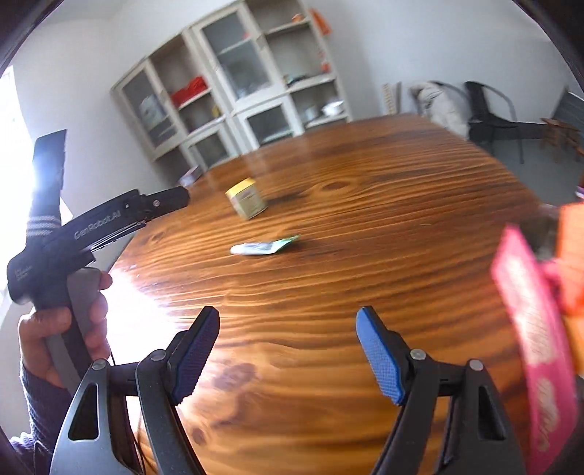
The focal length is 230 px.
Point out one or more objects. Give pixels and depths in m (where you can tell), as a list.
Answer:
- container [529,329]
- box [246,198]: 0.365 m

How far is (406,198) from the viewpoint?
27.7 cm

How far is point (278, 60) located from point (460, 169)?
1770 mm

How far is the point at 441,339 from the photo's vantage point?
0.458ft

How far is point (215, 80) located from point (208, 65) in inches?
5.61

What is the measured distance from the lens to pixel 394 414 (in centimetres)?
11.5

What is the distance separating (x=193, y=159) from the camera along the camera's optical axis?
1631 millimetres

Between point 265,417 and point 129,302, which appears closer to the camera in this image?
point 265,417

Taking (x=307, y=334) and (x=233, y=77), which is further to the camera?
(x=233, y=77)

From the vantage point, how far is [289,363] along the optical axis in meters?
0.179

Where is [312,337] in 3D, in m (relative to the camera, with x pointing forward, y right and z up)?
(0.191, 0.023, -0.078)

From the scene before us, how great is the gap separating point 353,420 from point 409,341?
0.252ft

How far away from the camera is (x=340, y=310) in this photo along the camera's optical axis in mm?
200

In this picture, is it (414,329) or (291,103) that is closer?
(414,329)

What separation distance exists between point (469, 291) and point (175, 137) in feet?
6.423

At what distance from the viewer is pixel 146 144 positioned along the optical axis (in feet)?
4.958

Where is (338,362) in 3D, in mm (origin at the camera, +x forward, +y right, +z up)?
(164, 43, -92)

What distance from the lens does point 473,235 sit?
0.623ft
